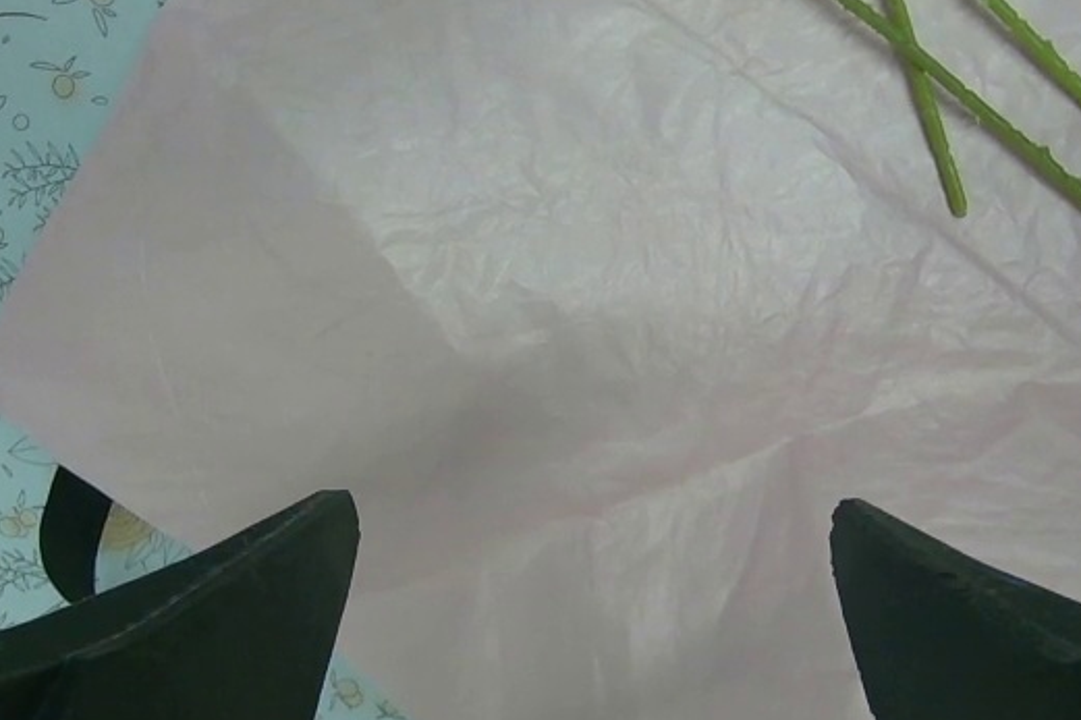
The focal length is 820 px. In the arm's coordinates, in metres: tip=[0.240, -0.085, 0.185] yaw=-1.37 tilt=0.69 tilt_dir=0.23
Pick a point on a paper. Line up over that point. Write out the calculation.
Paper: at (528, 229)
Spot straight below the gripper: (607, 380)
Offset right in the picture ≈ -0.029 m
Offset up in the picture ≈ 0.056 m
Picture right, in the arm's axes = (cos(yaw), sin(yaw)) = (cos(-1.37), sin(-1.37)) = (0.199, -0.980)
Picture up, in the arm's axes = (-sin(yaw), cos(yaw)) = (0.980, 0.199)
Move = offset right · picture right + offset up · picture up = -0.029 · (0.199, -0.980) + 0.056 · (0.980, 0.199) = (0.049, 0.040) m
Target = tip + move = (0.240, -0.085) + (0.049, 0.040) = (0.289, -0.045) m
Length of the move = √(0.049² + 0.040²) = 0.063 m
Lined up already (within 0.02 m)? 0.063 ≥ 0.02, so no
